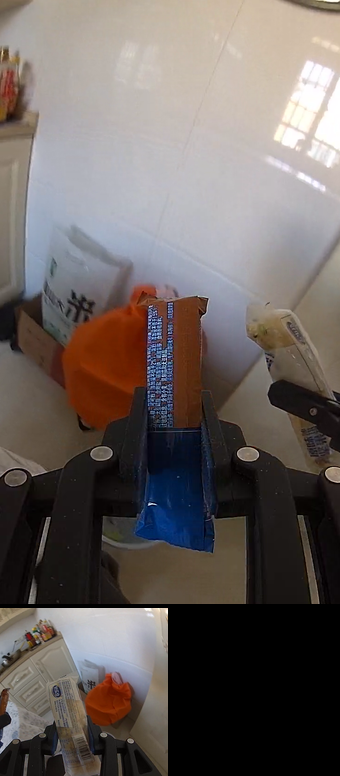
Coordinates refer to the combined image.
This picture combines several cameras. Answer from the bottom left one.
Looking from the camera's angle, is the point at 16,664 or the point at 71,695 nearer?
the point at 71,695

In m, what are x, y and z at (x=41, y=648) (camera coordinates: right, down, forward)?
(-0.403, -0.442, 0.756)

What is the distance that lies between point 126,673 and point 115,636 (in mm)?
247

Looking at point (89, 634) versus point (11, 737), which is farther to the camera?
point (89, 634)

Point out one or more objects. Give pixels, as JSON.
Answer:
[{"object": "clear wrapper", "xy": [69, 715]}]

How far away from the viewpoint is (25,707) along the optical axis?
91.7 cm

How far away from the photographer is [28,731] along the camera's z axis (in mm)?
251

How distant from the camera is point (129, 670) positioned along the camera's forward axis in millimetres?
512

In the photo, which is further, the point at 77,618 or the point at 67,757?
the point at 77,618

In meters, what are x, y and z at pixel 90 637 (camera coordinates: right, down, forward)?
(0.057, -0.389, 0.573)

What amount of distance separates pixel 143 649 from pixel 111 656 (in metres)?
0.246

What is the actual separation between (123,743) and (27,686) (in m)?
1.003

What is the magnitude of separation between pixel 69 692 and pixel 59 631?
97.2cm

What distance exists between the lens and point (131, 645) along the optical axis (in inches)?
14.99

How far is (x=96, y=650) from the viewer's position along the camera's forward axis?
628 millimetres

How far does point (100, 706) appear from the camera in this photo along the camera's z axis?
620 millimetres

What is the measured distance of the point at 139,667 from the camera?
0.431m

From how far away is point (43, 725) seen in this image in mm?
447
